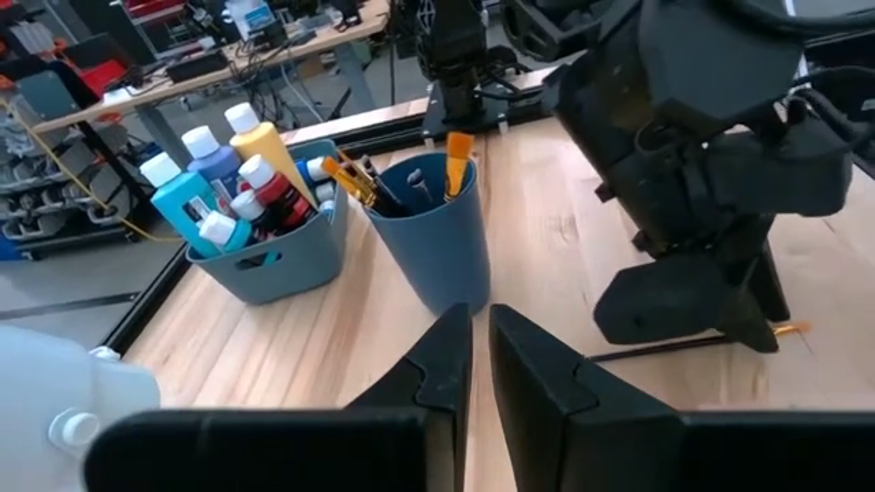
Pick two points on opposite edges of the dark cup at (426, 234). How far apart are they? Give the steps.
True size: about 7.5 cm
Edges: (383, 241), (483, 227)
Size in the image = sqrt((483 - 383)^2 + (241 - 227)^2) = 101 px
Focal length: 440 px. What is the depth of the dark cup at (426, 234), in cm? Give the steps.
Distance = focal length * true size / size in the image = 440 * 7.5 / 101 = 32.7 cm
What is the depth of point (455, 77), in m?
0.588
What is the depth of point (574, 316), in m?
0.346
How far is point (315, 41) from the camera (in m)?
1.815
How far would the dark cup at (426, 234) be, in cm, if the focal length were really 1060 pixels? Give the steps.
Distance = focal length * true size / size in the image = 1060 * 7.5 / 101 = 78.7 cm
